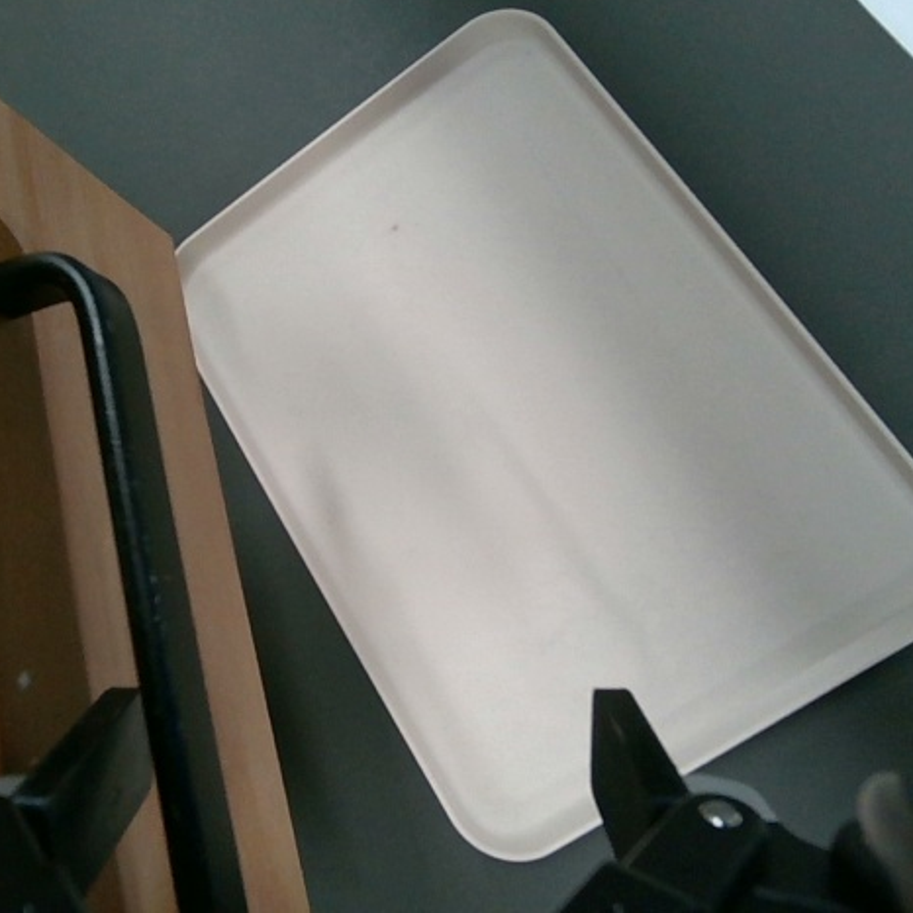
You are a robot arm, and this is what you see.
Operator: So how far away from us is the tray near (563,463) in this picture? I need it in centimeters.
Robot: 38.3 centimeters from the camera.
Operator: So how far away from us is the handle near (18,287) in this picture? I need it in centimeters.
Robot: 15.5 centimeters from the camera.
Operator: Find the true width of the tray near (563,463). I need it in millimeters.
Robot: About 272 millimeters, judging by the image.
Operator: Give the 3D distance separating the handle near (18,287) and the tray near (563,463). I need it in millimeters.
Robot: About 282 millimeters.
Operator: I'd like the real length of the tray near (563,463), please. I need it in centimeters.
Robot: 38.7 centimeters or so.
